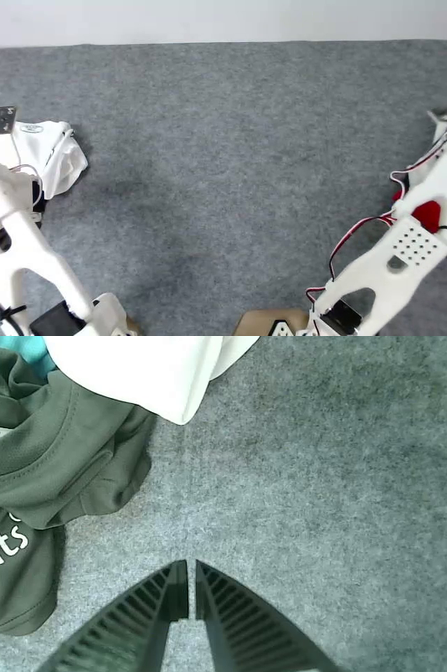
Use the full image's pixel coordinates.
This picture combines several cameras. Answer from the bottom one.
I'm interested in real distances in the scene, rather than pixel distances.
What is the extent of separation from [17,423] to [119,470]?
2.28 inches

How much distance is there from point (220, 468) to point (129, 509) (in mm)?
64

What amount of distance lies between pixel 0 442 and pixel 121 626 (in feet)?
0.46

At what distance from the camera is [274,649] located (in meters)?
0.09

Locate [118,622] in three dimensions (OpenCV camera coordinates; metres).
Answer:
(-0.028, 0.031, 0.098)

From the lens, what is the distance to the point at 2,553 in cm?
21.4

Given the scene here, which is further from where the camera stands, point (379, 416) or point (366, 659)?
point (366, 659)

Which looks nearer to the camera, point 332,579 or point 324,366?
point 324,366

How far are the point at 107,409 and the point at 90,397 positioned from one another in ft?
0.04

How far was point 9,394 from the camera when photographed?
197mm

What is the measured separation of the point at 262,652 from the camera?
0.09 m

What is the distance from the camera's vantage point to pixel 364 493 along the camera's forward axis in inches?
9.15

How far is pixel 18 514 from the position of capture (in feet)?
0.67

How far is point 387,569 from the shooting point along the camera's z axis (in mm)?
240

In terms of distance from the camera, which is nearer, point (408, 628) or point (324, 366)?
point (324, 366)

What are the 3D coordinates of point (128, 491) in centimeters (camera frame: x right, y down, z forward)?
(-5.7, -0.8, 22.4)

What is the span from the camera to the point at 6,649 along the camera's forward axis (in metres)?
0.26

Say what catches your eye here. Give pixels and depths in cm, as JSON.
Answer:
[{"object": "dark shirt", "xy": [43, 464], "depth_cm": 19.8}]
